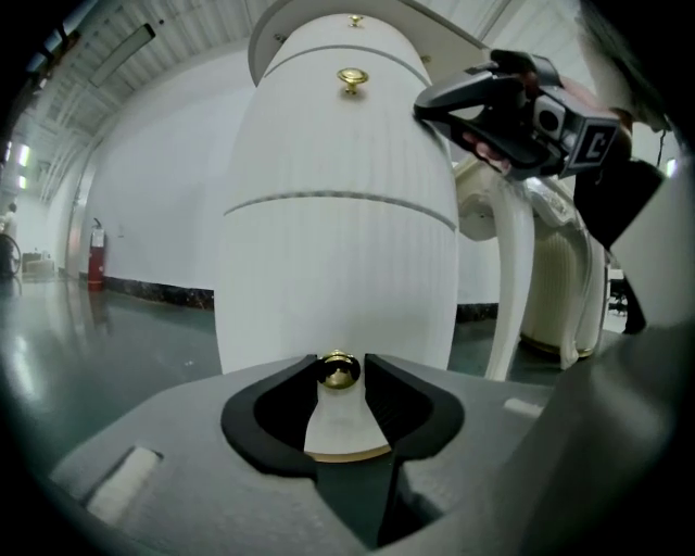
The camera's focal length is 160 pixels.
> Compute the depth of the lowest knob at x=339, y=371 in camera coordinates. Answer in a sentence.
It's 4.0 in away.
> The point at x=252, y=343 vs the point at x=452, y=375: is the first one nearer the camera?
no
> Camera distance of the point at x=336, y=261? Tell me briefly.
3.9 in from the camera.
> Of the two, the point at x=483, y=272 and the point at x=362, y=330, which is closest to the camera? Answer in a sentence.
It looks like the point at x=362, y=330 is nearer.
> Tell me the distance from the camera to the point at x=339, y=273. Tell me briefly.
Close to 3.9 in.
